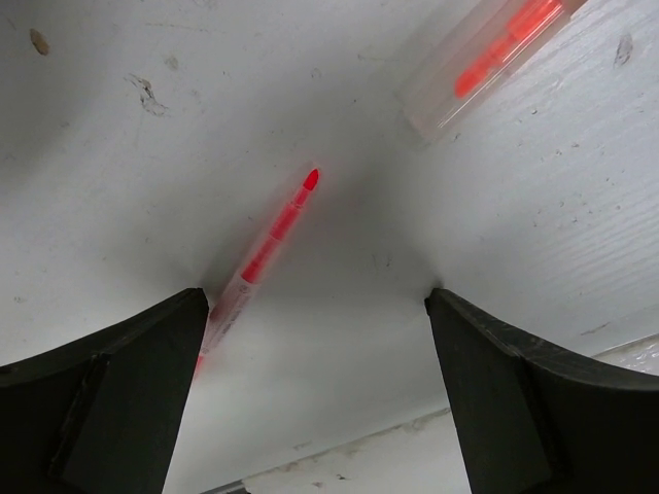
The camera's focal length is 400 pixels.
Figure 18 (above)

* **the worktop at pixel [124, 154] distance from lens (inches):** 5
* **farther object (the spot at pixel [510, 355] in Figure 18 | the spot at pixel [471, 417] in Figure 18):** spot at pixel [471, 417] in Figure 18
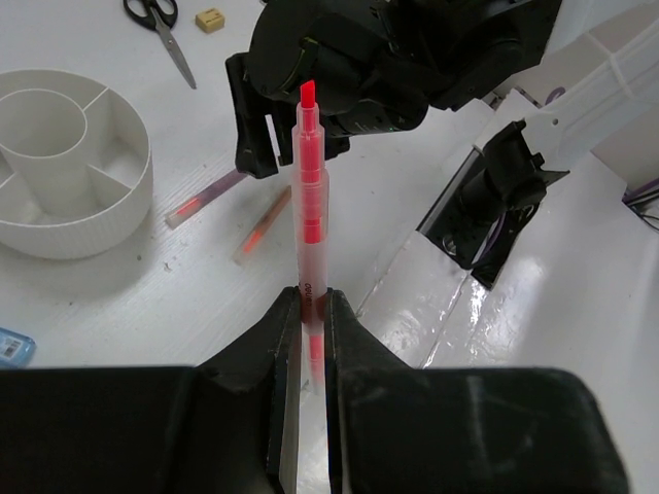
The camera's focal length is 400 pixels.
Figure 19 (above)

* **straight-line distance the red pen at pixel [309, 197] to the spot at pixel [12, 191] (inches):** 12
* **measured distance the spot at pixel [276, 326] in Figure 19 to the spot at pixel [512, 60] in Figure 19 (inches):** 8
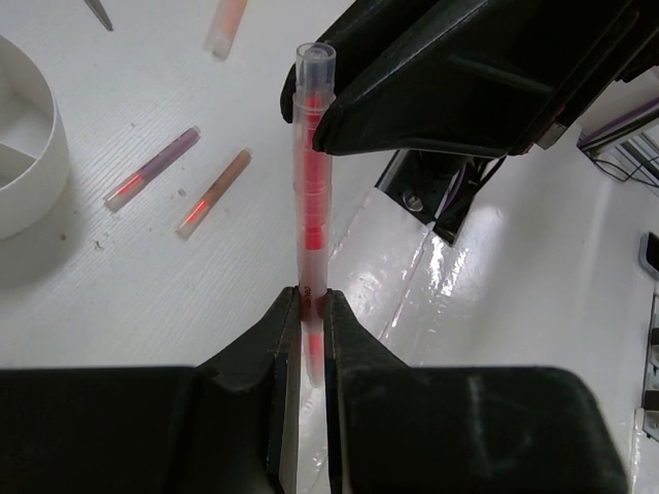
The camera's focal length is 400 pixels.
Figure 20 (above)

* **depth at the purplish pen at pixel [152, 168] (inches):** 15
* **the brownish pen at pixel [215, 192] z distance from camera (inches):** 16
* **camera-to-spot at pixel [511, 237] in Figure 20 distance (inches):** 22
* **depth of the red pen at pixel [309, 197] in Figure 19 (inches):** 4
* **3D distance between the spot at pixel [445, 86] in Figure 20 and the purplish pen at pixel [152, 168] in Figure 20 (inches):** 14
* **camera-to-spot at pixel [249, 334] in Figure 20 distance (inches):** 4
